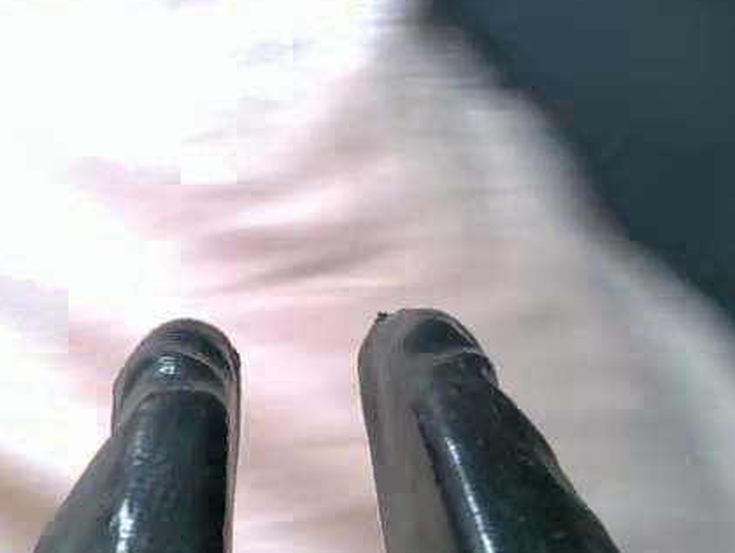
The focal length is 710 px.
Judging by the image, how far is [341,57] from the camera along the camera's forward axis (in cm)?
29.9

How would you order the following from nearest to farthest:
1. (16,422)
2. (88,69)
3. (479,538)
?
(479,538), (16,422), (88,69)

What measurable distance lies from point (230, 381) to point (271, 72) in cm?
22.9

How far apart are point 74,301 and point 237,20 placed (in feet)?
0.513

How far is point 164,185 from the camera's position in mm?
255

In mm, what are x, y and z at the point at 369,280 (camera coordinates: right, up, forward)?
(0, -1, 236)

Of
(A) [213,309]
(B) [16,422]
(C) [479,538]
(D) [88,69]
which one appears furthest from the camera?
(D) [88,69]

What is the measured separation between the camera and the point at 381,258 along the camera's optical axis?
0.243 m

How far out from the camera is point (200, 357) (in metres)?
0.083

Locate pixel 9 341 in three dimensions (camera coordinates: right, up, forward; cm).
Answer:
(-10.8, -1.9, 20.0)

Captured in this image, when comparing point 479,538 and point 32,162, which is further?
point 32,162

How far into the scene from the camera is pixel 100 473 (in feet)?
0.201

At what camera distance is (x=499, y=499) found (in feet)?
0.201

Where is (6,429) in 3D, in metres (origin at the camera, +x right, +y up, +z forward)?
(-0.098, -0.041, 0.178)

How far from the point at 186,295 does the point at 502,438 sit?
0.571 ft

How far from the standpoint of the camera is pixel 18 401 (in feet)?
0.610

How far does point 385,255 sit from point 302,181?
44 millimetres

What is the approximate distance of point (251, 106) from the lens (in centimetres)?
27.9

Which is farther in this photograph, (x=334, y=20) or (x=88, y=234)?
(x=334, y=20)

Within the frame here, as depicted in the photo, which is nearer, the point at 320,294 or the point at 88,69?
the point at 320,294

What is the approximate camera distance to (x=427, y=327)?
3.61 inches

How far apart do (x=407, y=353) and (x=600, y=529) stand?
3.1cm

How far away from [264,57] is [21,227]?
0.406ft
